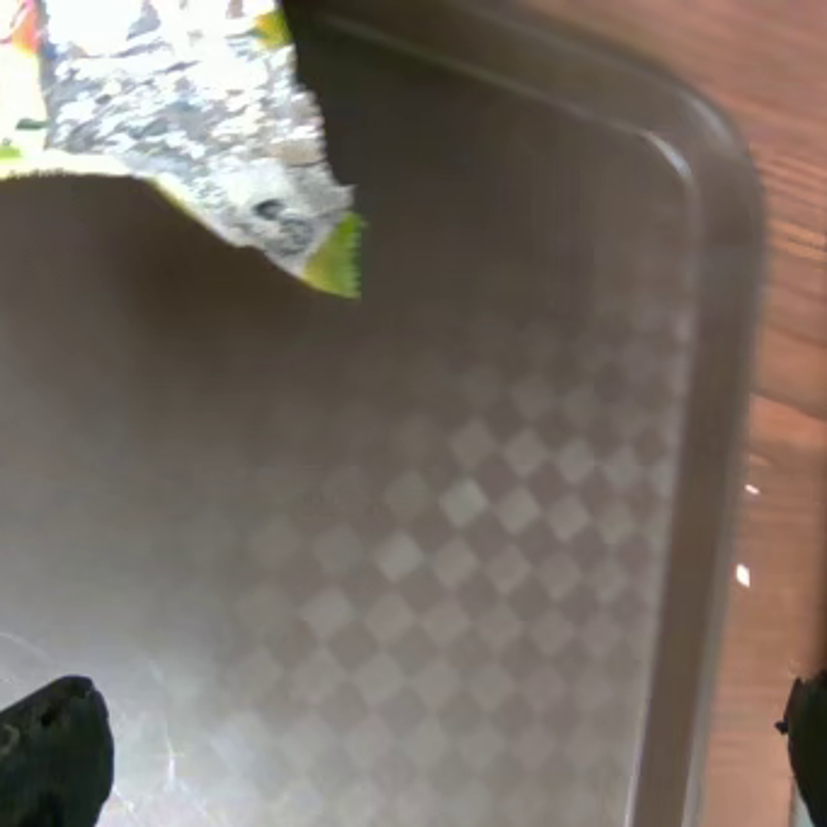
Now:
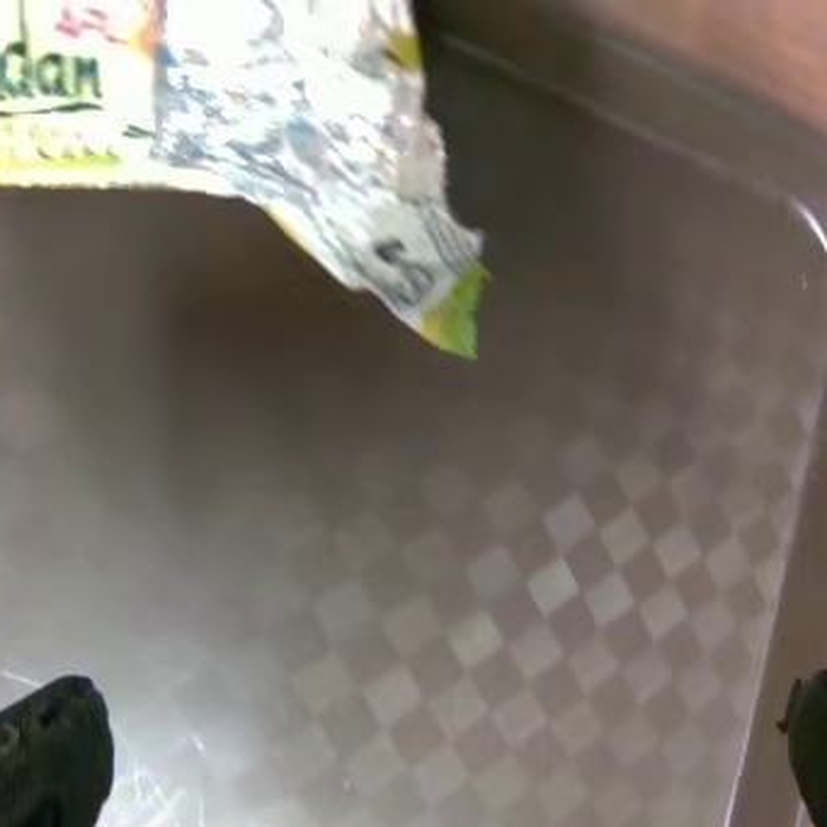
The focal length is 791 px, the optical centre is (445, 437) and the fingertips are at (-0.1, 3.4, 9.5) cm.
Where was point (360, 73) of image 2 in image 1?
[234, 53]
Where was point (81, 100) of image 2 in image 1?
out of view
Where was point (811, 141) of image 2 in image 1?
[657, 79]
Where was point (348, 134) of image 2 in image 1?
[228, 109]
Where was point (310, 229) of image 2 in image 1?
[194, 197]
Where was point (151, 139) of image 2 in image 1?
[45, 129]
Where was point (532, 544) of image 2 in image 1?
[441, 466]
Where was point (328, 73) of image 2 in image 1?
[204, 55]
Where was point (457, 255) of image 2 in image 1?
[330, 208]
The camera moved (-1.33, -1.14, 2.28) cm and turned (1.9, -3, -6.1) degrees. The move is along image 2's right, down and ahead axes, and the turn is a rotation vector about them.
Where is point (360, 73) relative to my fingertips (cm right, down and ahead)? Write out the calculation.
Same point in image 1: (234, 53)
Lens distortion: small
Without the rotation = (234, 53) rotated by (-1.9, 3, 6.1) degrees = (320, 71)
Shift in x = 320 - 360 = -40 px
Pixels from centre = 320 - 445 = -125 px
Depth = (focal length * move right - pixels from centre * move ahead) / shift = (791 * (-1.33) - (-125) * 2.28) / (-40) = (-1052.03 - (-285)) / (-40) = -767.03 / (-40) = 19.2 cm
Right of the camera = (x - centre x) * depth / focal length = (360 - 445) * 19.2 / 791 = -2.1 cm
Down from the camera = (y - centre y) * depth / focal length = (73 - 437) * 19.2 / 791 = -8.8 cm
Offset = (right, down, depth) - fingertips = (-2.1, -8.8, 19.2) - (-0.1, 3.4, 9.5) = (-2.0, -12.2, 9.7) cm
Between the fingers? no
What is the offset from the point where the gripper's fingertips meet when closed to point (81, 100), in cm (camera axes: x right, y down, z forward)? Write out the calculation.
Same point in image 1: out of view, so can't triangulate
Depth by eye ≈ 16.8 cm
Right of the camera = (x - centre x) * depth / focal length = (81 - 445) * 16.8 / 791 = -7.7 cm
Down from the camera = (y - centre y) * depth / focal length = (100 - 437) * 16.8 / 791 = -7.2 cm
Offset = (right, down, depth) - fingertips = (-7.7, -7.2, 16.8) - (-0.1, 3.4, 9.5) = (-7.6, -10.6, 7.3) cm
Between the fingers? no
